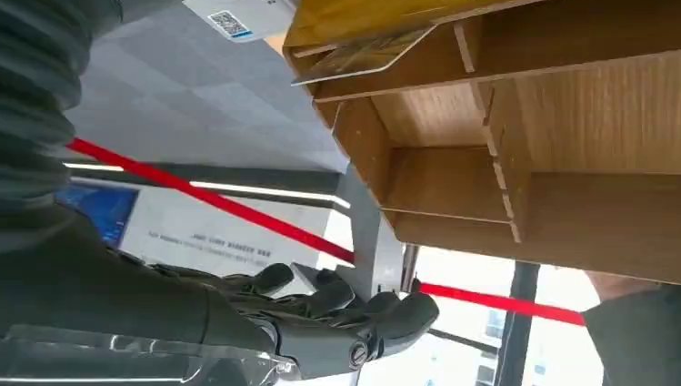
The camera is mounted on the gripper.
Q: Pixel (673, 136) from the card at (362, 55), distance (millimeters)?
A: ~170 mm
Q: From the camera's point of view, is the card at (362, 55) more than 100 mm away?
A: yes
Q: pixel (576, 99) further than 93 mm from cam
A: yes
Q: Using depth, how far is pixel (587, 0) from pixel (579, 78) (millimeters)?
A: ~47 mm
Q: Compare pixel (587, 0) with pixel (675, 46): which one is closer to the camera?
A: pixel (675, 46)
